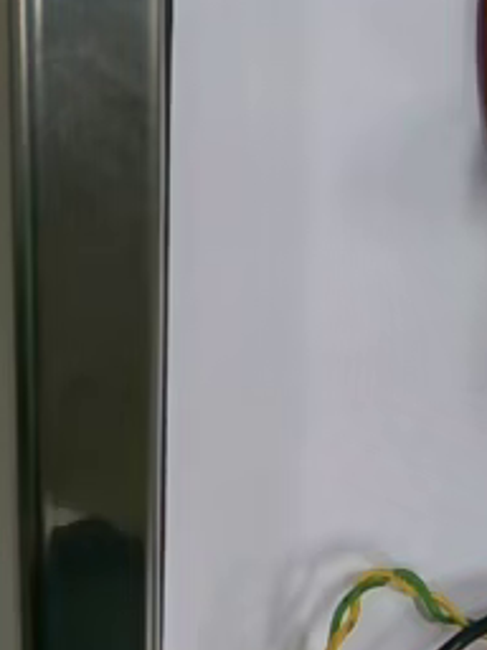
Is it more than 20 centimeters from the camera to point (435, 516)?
no
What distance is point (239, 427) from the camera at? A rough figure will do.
approximately 15 centimeters
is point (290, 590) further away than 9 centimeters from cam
yes
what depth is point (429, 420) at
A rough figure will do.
approximately 16 centimeters
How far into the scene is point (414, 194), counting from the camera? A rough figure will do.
approximately 16 centimeters
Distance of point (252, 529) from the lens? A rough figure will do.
approximately 15 centimeters
